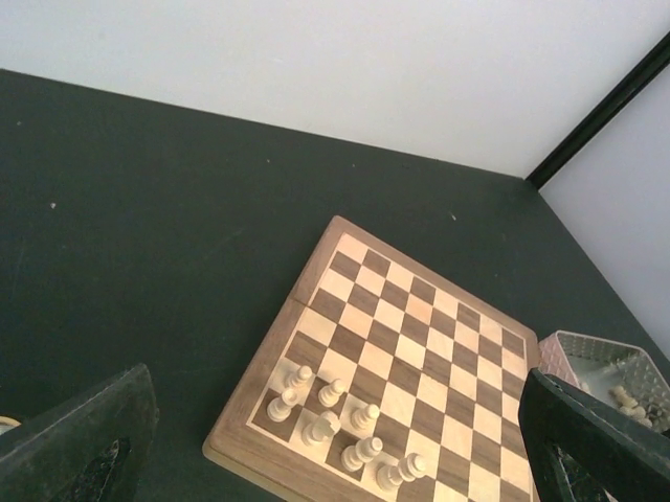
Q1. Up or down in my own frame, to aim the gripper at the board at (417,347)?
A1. Down

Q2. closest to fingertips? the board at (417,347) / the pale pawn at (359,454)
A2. The pale pawn

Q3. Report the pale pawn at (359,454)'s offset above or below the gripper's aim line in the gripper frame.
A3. Down by 6.9 inches

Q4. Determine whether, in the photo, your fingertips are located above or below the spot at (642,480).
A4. Above

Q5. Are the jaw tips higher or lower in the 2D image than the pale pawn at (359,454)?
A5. Higher

